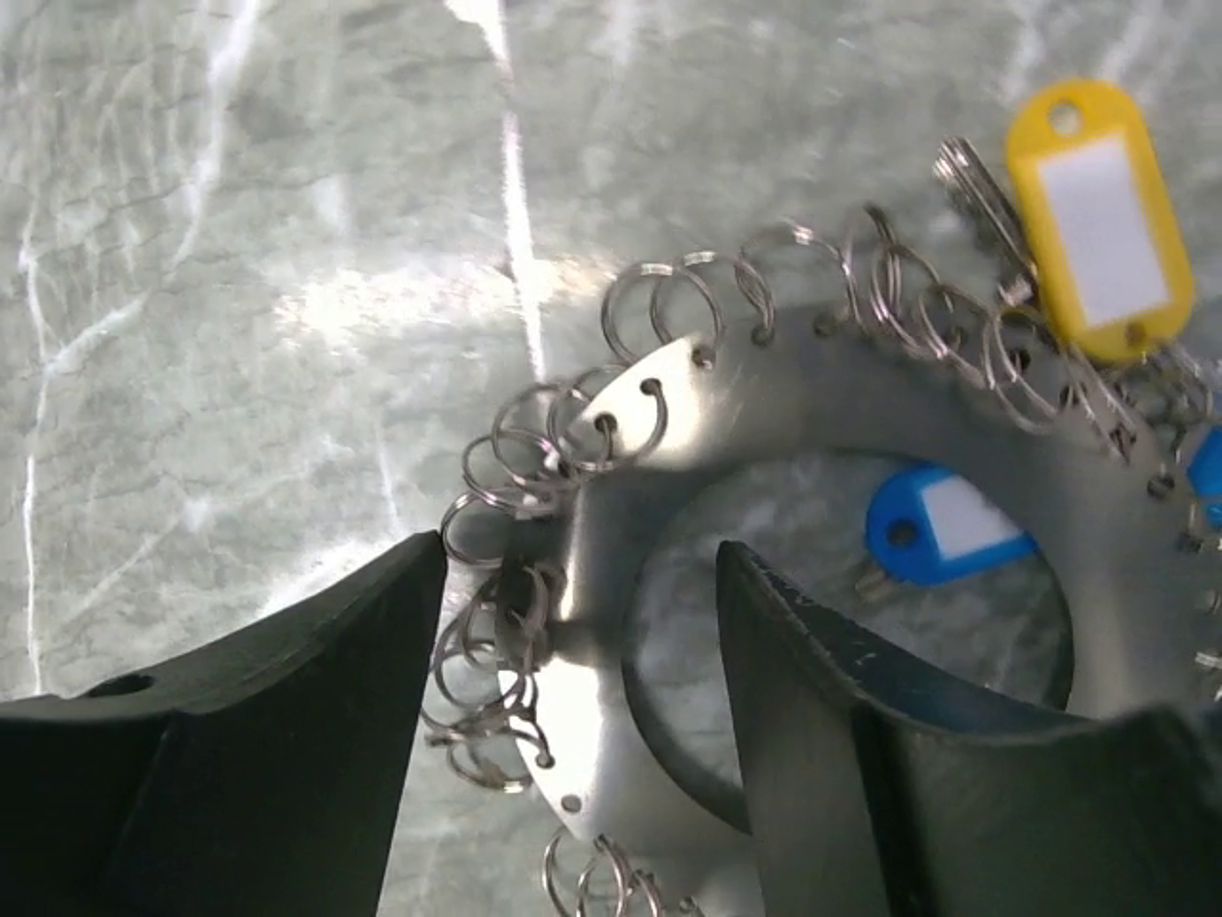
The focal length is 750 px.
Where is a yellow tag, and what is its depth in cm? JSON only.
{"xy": [1100, 230], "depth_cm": 12.8}
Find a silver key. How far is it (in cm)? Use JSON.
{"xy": [969, 182], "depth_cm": 13.3}
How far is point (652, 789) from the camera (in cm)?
16.6
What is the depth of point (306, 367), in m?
0.156
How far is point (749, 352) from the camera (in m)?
0.144
